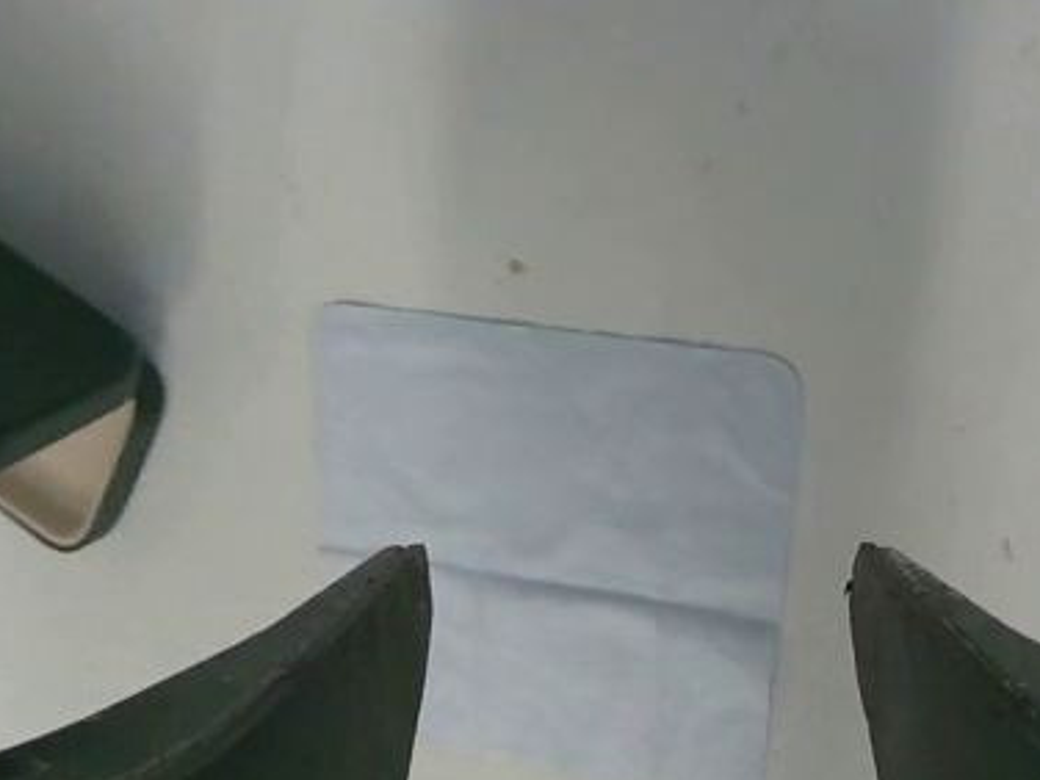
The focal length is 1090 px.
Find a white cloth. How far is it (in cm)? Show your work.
Pixel: (593, 482)
Endpoints: (325, 528), (784, 581)
Apparent size = sqrt((784 - 325)**2 + (581 - 528)**2) = 462 px
Physical size ~ 13.7 cm
Depth = focal length * physical size / apparent size = 1090 * 13.7 / 462 = 32.3 cm
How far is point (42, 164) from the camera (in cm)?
31.6
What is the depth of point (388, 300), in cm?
29.7
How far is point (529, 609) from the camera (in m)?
0.310
